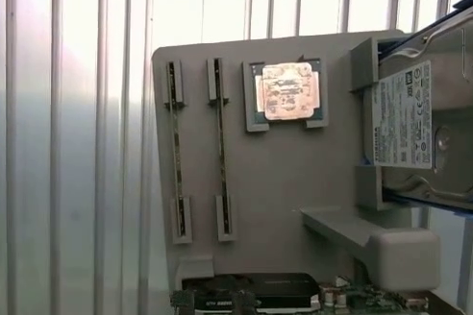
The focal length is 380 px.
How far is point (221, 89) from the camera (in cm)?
29.0
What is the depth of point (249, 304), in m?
0.138
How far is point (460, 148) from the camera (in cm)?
19.2
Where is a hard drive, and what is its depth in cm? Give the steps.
Location: (434, 97)
Edges: (434, 27), (434, 204)
Size in the image = 204 - 27 = 177 px
True size: about 10.0 cm
Distance from the camera = focal length * true size / size in the image = 380 * 10.0 / 177 = 21.5 cm
